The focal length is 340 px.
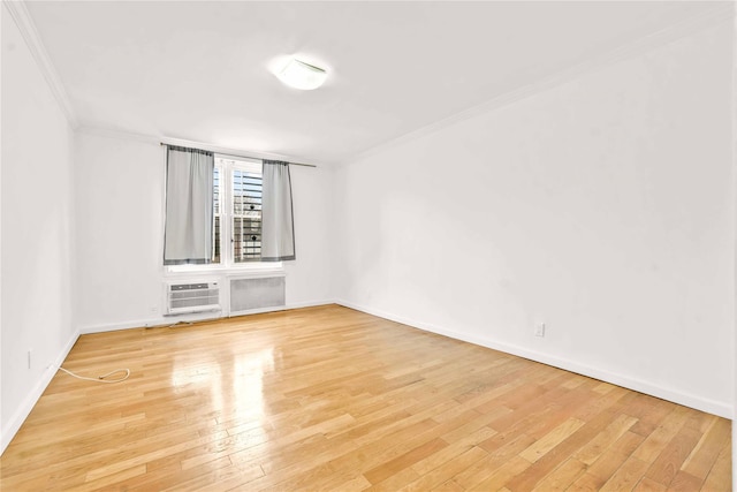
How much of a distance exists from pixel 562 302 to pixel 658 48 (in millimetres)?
1989

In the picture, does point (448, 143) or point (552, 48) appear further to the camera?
point (448, 143)

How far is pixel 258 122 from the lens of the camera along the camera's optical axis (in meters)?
3.96

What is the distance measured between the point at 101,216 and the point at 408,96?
4006mm

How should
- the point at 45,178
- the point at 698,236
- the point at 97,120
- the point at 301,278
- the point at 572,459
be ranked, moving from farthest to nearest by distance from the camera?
the point at 301,278 → the point at 97,120 → the point at 45,178 → the point at 698,236 → the point at 572,459

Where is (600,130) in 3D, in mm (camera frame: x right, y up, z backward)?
(1840, 913, -2658)

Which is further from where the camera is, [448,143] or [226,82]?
[448,143]

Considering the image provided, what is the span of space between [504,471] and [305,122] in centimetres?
375

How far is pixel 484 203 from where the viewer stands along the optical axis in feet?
11.6

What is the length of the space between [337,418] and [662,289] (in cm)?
241

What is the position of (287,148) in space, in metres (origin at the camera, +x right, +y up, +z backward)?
(-1.23, 1.48, -5.06)

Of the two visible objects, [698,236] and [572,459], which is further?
[698,236]

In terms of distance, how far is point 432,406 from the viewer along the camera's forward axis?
7.49ft

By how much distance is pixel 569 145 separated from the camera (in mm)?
2852

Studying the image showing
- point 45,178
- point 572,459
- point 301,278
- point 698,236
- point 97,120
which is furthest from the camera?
point 301,278

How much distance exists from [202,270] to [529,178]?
14.5ft

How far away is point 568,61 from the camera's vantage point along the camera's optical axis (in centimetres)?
268

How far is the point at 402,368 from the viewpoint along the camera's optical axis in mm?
2977

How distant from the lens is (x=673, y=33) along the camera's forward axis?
2.28 m

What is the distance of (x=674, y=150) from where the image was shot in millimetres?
2301

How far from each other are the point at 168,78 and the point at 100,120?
5.36 feet

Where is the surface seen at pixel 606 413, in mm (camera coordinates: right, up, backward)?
(1556, -1092, -2193)

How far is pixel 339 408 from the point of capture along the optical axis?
2.26 metres
